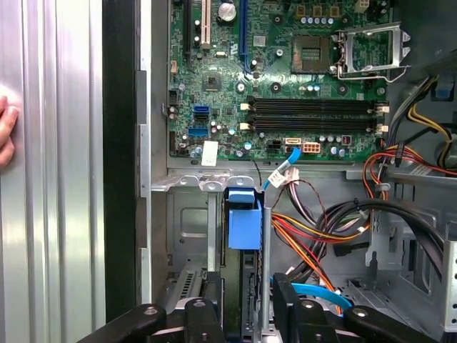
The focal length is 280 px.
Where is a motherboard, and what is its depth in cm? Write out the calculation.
Pixel: (255, 87)
Opposite edges: (169, 80), (384, 80)
Apparent size = 384 − 169 = 215 px
True size ≈ 23.7 cm
Depth = focal length × true size ÷ apparent size = 280 × 23.7 ÷ 215 = 30.9 cm
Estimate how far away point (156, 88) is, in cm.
27.3
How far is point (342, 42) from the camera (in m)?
0.30
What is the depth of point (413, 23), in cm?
27.9
